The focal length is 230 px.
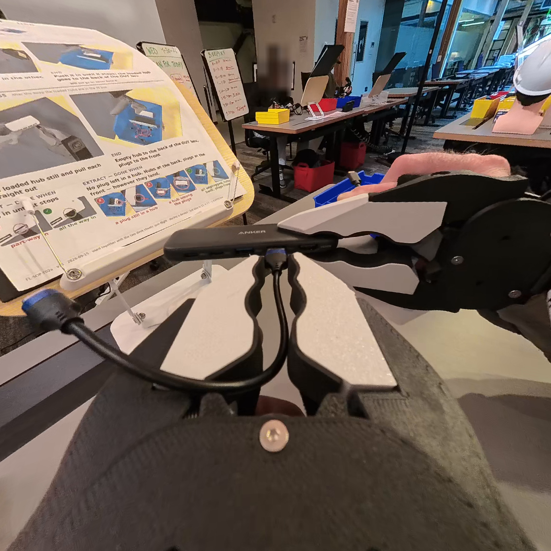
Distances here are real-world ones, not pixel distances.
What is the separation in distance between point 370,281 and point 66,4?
4.751 meters

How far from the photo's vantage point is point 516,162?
130.5 centimetres

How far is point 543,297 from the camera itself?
17.6cm

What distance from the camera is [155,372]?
64 millimetres

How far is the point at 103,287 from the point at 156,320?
141.2cm

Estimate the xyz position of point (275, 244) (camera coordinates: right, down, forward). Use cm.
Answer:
(0.0, -2.1, 15.6)

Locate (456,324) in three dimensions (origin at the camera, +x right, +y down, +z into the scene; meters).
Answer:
(0.279, 0.075, 0.356)

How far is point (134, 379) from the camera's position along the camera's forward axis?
6.4 centimetres

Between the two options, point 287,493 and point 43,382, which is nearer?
point 287,493

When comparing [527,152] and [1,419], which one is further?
[527,152]

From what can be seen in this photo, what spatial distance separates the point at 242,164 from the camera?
387.4 centimetres

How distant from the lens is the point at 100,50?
331 millimetres

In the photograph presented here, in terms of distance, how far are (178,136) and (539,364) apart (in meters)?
0.574

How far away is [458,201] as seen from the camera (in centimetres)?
12.4

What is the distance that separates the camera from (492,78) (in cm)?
494.8

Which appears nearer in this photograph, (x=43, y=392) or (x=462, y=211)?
(x=462, y=211)

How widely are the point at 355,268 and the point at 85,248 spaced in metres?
0.269

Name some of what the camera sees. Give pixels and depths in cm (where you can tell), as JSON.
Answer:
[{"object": "grey table", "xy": [447, 366], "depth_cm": 30.9}, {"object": "blue-collared USB plug", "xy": [275, 257], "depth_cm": 14.5}, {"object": "cable", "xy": [178, 380]}, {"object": "black hub", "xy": [235, 241], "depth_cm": 15.8}, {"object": "free blue-collared plug", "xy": [44, 308], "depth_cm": 7.4}]
